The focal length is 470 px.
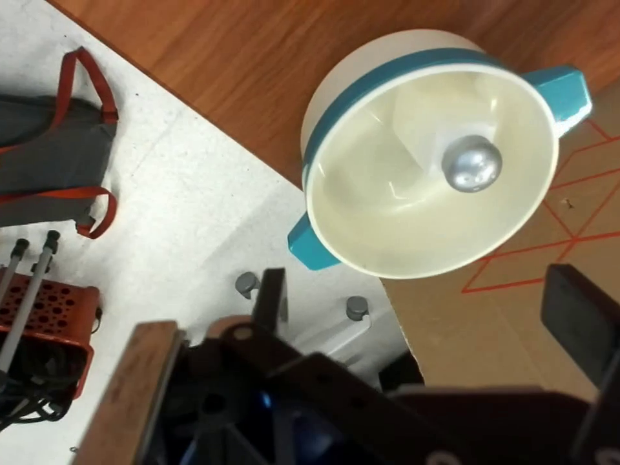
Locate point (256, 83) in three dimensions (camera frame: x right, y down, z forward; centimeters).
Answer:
(-2.8, -7.8, 25.0)

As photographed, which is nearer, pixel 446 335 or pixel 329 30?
pixel 329 30

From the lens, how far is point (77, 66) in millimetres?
933

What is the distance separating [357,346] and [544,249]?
1461 millimetres

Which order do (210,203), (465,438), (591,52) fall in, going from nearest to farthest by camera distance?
(465,438)
(591,52)
(210,203)

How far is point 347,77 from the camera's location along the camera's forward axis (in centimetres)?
21.9

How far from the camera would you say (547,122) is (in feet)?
0.68

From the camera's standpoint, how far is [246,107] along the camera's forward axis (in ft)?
0.84

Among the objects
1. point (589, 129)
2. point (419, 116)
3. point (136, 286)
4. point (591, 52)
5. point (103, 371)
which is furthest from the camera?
point (103, 371)

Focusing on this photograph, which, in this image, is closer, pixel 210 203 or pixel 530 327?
pixel 530 327

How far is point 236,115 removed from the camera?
260 mm

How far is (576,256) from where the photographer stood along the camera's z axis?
0.896 ft

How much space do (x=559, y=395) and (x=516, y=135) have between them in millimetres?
174

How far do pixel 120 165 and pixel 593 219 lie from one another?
1.04 metres

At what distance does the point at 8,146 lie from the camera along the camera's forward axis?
34.63 inches

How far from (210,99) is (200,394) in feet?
0.59

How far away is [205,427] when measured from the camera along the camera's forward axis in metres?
0.11

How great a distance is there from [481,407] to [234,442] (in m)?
0.06

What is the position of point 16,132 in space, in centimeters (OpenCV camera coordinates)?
(-52.3, -17.8, 87.7)

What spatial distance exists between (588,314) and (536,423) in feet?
0.20

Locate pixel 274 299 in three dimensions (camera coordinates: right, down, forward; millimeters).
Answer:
(-10, 19, 134)

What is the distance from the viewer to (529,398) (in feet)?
0.30

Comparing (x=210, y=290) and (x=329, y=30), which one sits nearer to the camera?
(x=329, y=30)
